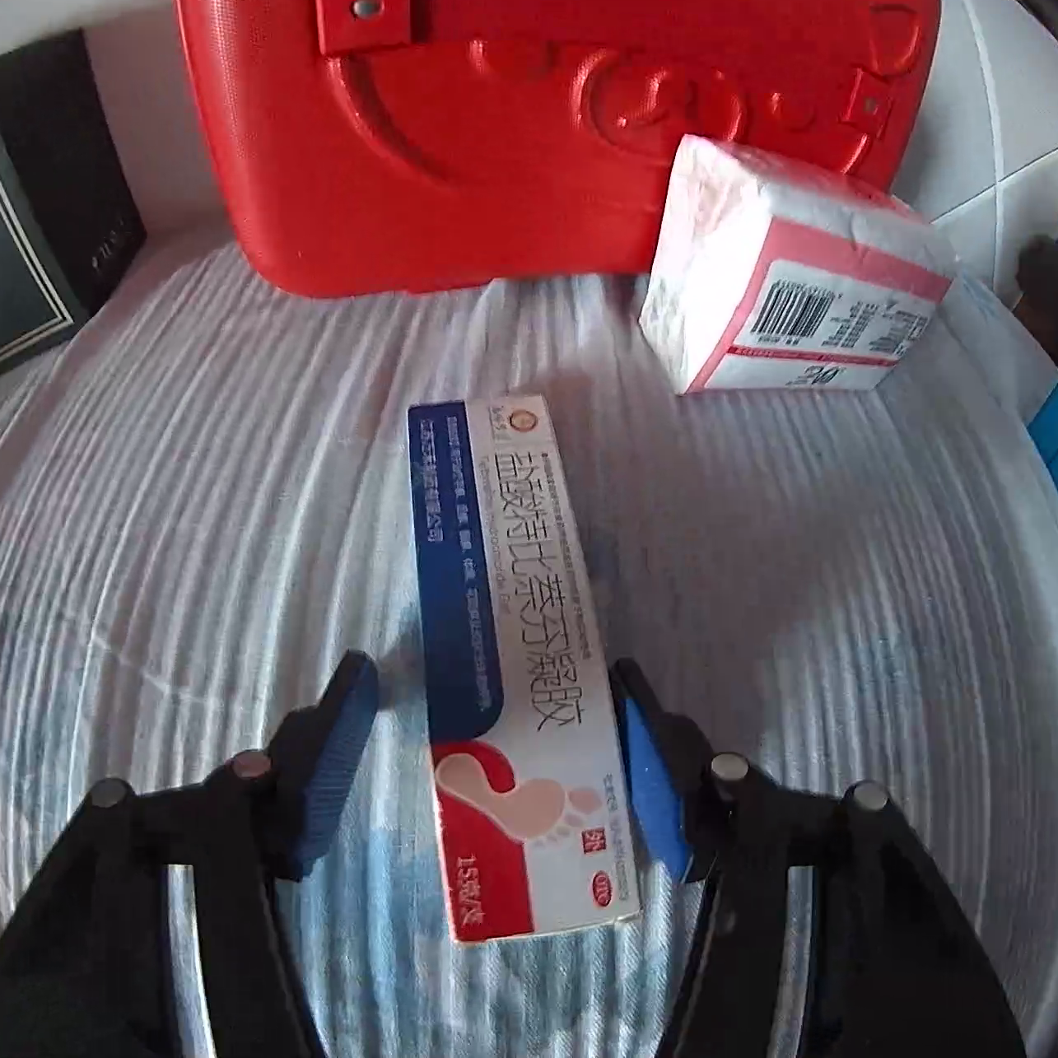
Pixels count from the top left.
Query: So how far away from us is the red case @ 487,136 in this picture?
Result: I'd say 11.1 centimeters.
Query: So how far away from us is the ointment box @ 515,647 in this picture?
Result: I'd say 11.2 centimeters.
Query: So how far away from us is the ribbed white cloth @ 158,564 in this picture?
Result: I'd say 13.9 centimeters.
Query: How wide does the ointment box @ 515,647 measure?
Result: Approximately 4.1 centimeters.
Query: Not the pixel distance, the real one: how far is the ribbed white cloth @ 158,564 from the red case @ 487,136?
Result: approx 16.6 centimeters
